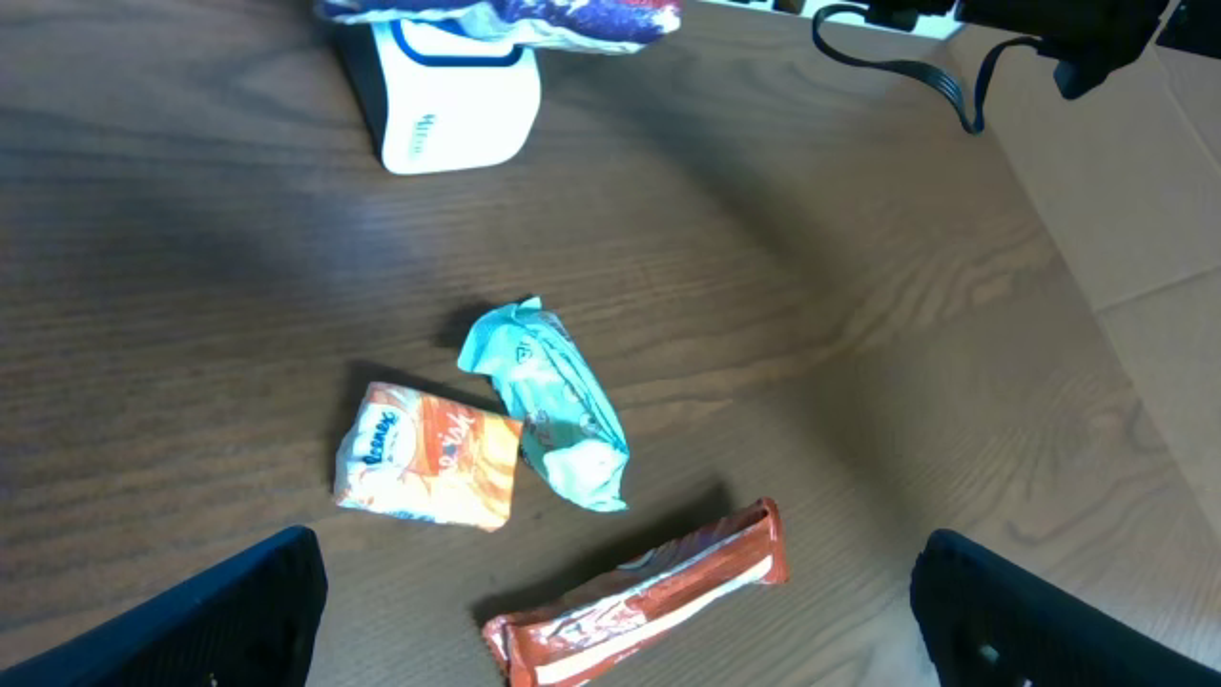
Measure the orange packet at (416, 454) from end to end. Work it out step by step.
True size: about 7.4 cm
Endpoints: (343, 441), (512, 472)
Apparent size = sqrt((512 - 343)^2 + (472 - 441)^2) = 172 px
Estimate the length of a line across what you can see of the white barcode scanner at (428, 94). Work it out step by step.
True size: about 9.6 cm
Endpoints: (360, 102), (538, 82)
Apparent size = sqrt((538 - 360)^2 + (102 - 82)^2) = 179 px
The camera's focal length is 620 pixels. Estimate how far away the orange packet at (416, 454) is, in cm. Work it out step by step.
Depth = focal length * true size / apparent size = 620 * 7.4 / 172 = 26.7 cm
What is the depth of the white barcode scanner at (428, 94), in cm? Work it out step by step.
Depth = focal length * true size / apparent size = 620 * 9.6 / 179 = 33.3 cm
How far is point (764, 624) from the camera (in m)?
0.367
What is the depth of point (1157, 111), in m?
0.698
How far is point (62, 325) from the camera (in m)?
0.247
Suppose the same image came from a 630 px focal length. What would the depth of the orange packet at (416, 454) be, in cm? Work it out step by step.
Depth = focal length * true size / apparent size = 630 * 7.4 / 172 = 27.1 cm
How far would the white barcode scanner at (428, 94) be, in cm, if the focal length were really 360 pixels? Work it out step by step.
Depth = focal length * true size / apparent size = 360 * 9.6 / 179 = 19.3 cm
